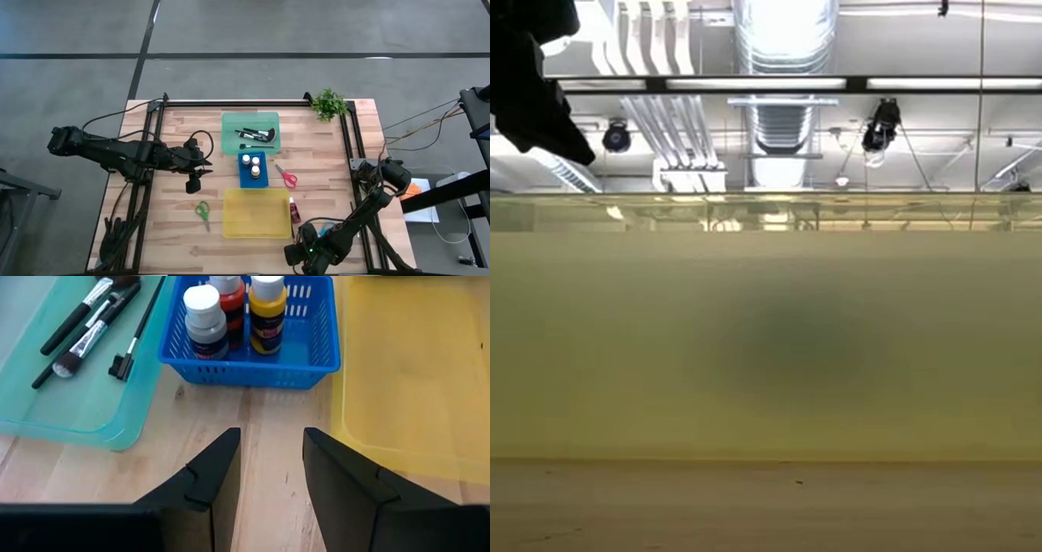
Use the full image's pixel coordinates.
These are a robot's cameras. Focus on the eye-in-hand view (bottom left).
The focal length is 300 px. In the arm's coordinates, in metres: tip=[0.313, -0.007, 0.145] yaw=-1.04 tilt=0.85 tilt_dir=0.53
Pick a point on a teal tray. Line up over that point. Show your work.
Teal tray: pixel (0, 403)
Going straight down, the gripper lands at: (260, 504)
Error right in the image ~ -0.254 m
Error up in the image ~ 0.093 m
Image right, in the arm's axes = (cos(yaw), sin(yaw)) = (cos(-1.04), sin(-1.04)) = (0.506, -0.862)
Image up, in the arm's axes = (-sin(yaw), cos(yaw)) = (0.862, 0.506)
Move = error right * image right + error up * image up = -0.254 * (0.506, -0.862) + 0.093 * (0.862, 0.506) = (-0.048, 0.266) m
Goal = tip + move = (0.313, -0.007) + (-0.048, 0.266) = (0.265, 0.259) m
Length of the move = sqrt((-0.048)**2 + 0.266**2) = 0.270 m
Already lined up (within 0.02 m)? 0.270 >= 0.02, so no
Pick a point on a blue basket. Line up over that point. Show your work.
Blue basket: pixel (313, 356)
Going straight down, the gripper lands at: (260, 504)
Error right in the image ~ 0.057 m
Error up in the image ~ 0.141 m
Image right, in the arm's axes = (cos(yaw), sin(yaw)) = (cos(-1.04), sin(-1.04)) = (0.506, -0.862)
Image up, in the arm's axes = (-sin(yaw), cos(yaw)) = (0.862, 0.506)
Move = error right * image right + error up * image up = 0.057 * (0.506, -0.862) + 0.141 * (0.862, 0.506) = (0.150, 0.022) m
Goal = tip + move = (0.313, -0.007) + (0.150, 0.022) = (0.463, 0.015) m
Length of the move = sqrt(0.150**2 + 0.022**2) = 0.152 m
Already lined up (within 0.02 m)? 0.152 >= 0.02, so no
